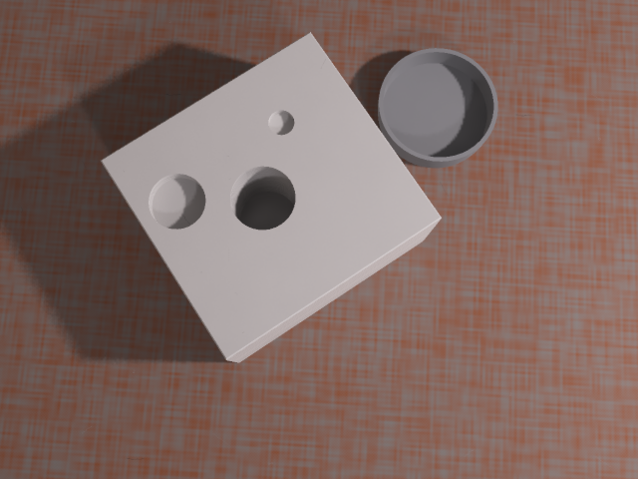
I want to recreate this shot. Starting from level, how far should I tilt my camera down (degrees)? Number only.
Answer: 79
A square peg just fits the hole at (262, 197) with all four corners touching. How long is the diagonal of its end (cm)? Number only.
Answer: 2.6
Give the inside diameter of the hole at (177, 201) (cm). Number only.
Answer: 2.2
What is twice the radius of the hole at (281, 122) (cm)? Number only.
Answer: 1.0
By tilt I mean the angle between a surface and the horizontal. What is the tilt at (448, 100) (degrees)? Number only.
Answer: 0
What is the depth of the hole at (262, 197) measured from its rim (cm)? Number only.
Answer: 4.0
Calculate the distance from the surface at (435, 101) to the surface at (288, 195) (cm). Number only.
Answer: 8.6
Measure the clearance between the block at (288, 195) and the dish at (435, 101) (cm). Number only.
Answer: 1.2
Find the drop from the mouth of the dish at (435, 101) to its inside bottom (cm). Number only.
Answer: 1.1
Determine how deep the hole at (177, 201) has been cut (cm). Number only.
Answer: 0.6
